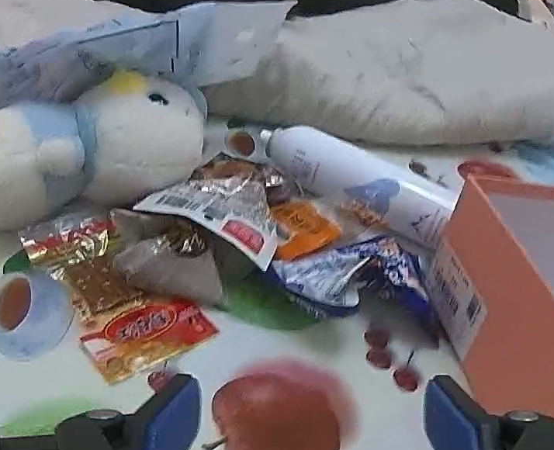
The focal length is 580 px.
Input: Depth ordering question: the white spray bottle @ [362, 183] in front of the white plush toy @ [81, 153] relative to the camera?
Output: Nope
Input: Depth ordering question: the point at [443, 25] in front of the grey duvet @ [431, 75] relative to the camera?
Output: Nope
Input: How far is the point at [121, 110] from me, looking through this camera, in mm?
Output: 456 mm
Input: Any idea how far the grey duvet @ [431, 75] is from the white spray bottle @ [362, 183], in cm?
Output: 27.1 cm
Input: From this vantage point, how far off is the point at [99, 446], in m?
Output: 0.087 m
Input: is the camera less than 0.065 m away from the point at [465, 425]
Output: Nope
